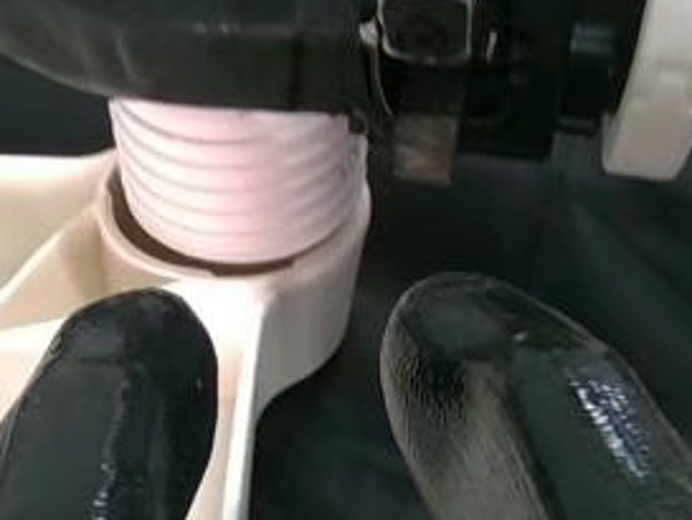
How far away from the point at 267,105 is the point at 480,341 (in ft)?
0.22

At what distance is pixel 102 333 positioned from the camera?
0.275 feet

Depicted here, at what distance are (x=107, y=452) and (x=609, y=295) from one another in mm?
197

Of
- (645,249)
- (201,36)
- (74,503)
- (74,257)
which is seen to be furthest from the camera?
(645,249)

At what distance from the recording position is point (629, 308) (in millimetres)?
245

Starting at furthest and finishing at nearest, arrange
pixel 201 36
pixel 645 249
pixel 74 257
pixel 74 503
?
pixel 645 249 → pixel 74 257 → pixel 201 36 → pixel 74 503

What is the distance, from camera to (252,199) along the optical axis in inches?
6.77

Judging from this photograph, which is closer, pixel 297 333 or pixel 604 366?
pixel 604 366

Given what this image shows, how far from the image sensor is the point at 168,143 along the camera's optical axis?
163 millimetres

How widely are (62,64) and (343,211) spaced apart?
68 mm

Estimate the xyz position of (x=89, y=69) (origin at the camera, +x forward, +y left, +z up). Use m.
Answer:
(0.142, 0.037, 0.028)

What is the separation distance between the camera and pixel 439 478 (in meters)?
0.09

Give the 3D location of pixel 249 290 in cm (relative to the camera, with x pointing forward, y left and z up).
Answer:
(18.1, 1.8, -0.5)

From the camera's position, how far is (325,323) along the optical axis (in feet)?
0.68

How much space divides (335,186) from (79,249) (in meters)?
0.05

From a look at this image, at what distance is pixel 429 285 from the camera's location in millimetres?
102

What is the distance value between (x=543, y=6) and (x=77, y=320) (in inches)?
3.00

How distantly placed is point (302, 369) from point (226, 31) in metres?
0.09

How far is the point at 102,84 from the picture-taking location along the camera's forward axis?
5.70 inches

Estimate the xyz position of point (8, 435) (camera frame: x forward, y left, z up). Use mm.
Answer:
(71, 25, -13)

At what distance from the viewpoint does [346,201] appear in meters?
0.19

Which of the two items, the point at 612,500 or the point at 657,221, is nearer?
the point at 612,500

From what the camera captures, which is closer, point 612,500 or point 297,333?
point 612,500
